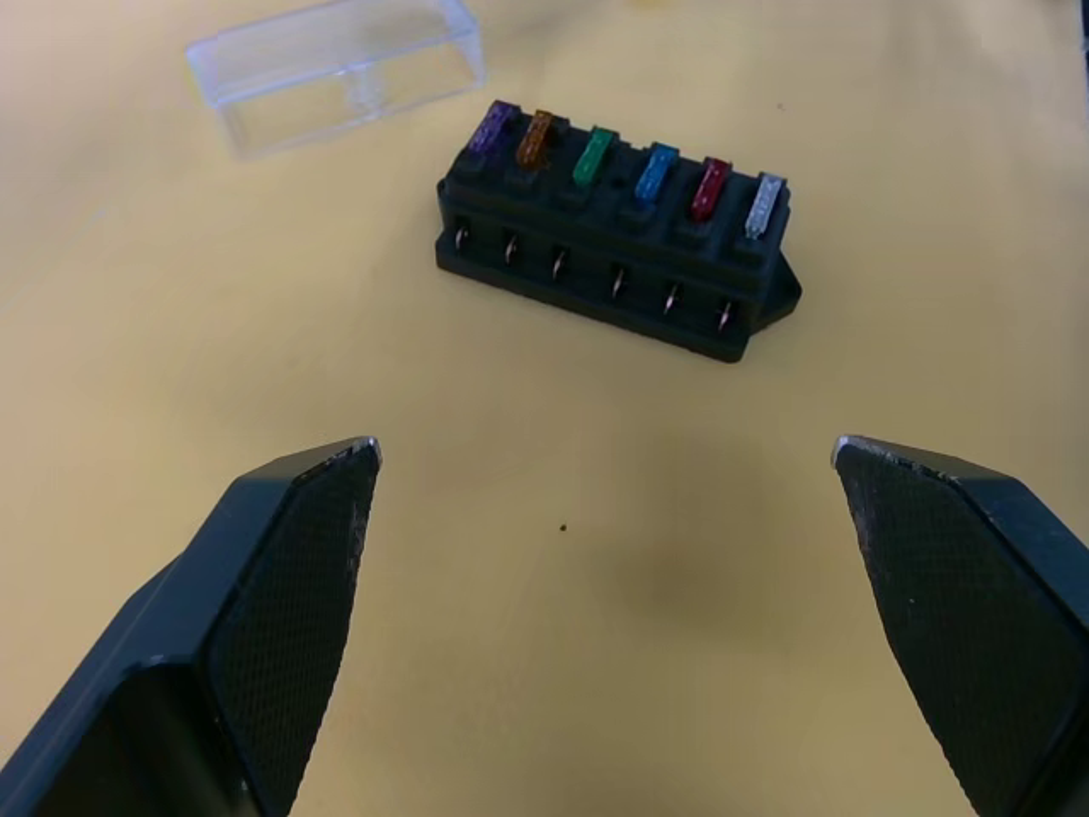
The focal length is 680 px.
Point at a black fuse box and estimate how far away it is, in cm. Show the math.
Location: (621, 259)
Edges: (450, 171), (801, 286)
Size in the image = sqrt((801 - 450)^2 + (286 - 171)^2) = 369 px
True size: about 10.1 cm
Depth = focal length * true size / size in the image = 680 * 10.1 / 369 = 18.6 cm
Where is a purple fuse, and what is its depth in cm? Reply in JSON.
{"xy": [501, 111], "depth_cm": 18.6}
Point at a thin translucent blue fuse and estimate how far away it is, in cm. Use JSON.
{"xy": [758, 220], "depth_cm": 16.3}
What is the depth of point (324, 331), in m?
0.186
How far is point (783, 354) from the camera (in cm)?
18.3
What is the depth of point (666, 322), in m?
0.178
